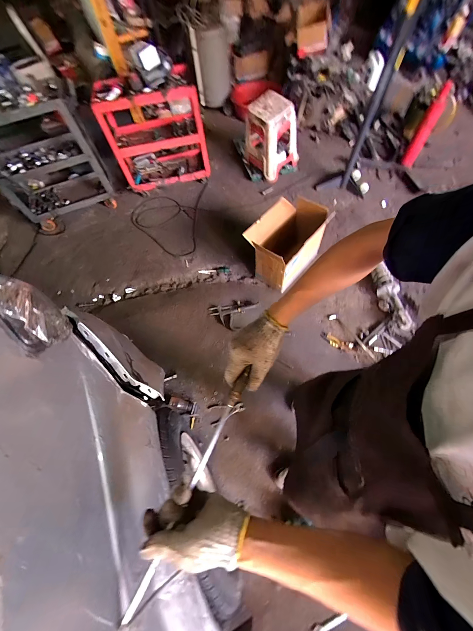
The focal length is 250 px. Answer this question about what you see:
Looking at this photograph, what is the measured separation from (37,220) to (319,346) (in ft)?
8.555

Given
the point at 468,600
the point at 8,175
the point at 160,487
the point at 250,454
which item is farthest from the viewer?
the point at 8,175

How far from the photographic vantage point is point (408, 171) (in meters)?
2.200

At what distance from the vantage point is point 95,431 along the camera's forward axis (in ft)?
1.438

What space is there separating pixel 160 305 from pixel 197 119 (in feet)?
5.061

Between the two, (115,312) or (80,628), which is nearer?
(80,628)

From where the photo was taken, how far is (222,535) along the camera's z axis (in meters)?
0.316

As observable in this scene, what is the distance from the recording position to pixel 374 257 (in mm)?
406

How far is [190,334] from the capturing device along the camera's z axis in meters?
1.659

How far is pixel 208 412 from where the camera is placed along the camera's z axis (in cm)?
143.2

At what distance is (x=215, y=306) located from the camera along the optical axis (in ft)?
5.722

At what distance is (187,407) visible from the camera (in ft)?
4.639

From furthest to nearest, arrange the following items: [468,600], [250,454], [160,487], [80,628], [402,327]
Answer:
[402,327] > [250,454] > [160,487] > [80,628] > [468,600]

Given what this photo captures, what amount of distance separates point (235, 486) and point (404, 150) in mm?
2860

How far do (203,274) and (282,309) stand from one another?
5.338 ft

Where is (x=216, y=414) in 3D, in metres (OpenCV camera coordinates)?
(-0.116, 0.569, 1.437)

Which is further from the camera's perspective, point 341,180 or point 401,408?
point 341,180

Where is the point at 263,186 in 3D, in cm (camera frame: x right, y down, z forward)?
(26.0, -123.8, 241.0)

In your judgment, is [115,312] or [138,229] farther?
[138,229]

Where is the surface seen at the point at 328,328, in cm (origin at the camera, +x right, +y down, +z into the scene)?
(60.9, 8.8, 166.1)

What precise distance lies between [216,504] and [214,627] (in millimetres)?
325

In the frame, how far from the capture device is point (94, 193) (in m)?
2.333

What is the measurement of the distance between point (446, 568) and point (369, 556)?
0.100 m
